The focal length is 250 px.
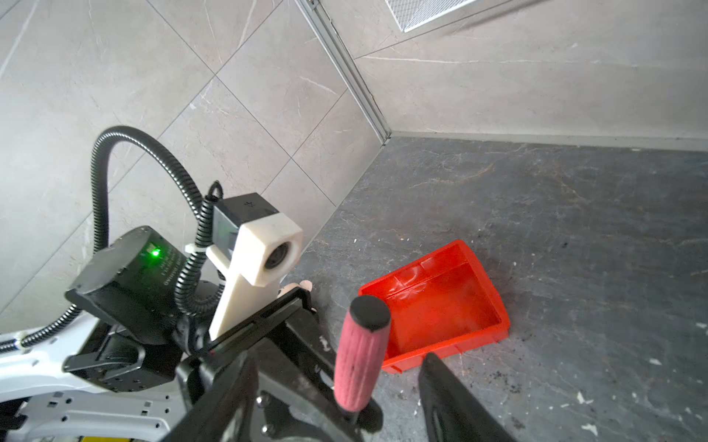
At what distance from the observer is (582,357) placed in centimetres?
28.0

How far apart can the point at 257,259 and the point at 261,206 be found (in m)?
0.034

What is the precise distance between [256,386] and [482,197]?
0.492m

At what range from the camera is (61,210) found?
499 millimetres

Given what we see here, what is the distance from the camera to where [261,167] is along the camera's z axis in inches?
26.86

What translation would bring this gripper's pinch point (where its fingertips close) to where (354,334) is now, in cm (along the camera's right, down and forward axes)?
(0.7, -0.7, 0.8)

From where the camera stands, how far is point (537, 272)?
0.350 metres

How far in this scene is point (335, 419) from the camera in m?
0.125

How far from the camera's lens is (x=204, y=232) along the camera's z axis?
0.139 meters

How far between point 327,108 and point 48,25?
1.847 feet

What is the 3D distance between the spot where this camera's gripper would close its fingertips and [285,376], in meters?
0.059

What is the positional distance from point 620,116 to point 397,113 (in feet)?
1.546

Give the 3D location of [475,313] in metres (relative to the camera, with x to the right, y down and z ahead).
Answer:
(0.202, 0.128, 0.365)

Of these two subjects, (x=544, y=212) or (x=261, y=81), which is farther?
(x=261, y=81)

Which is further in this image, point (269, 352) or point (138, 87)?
point (138, 87)

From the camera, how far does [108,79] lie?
19.21 inches

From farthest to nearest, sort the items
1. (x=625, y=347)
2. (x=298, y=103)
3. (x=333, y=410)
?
1. (x=298, y=103)
2. (x=625, y=347)
3. (x=333, y=410)

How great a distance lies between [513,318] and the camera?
13.30 inches

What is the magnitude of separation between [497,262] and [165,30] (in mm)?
759

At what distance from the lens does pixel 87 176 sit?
507 mm

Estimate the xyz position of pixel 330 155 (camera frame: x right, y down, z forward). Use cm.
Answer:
(-2.8, -19.4, 77.8)

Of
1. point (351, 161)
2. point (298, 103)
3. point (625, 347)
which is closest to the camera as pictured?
point (625, 347)

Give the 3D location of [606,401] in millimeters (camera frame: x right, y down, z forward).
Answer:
(275, 173, 253)

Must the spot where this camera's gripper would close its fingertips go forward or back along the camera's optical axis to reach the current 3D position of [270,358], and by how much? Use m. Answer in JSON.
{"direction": "forward", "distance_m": 0.049}

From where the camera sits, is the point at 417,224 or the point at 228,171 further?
the point at 228,171

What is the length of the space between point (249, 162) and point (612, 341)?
2.365 feet

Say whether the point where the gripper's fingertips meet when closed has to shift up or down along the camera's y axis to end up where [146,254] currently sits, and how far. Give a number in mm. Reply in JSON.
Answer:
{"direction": "up", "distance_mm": 30}
